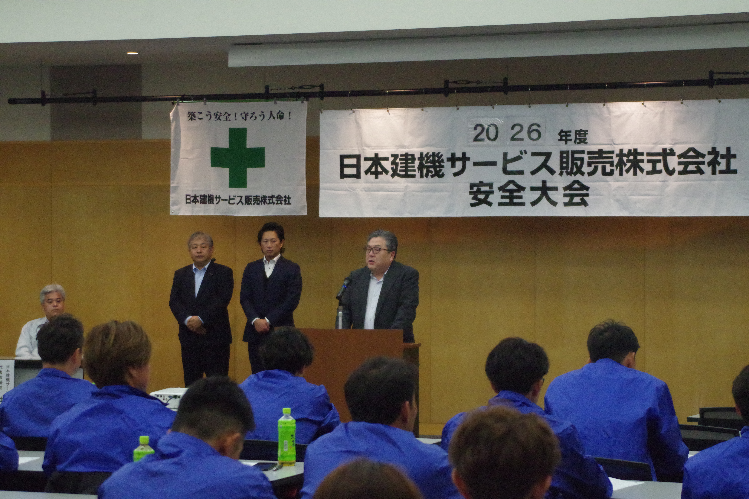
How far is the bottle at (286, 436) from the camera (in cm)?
800.0
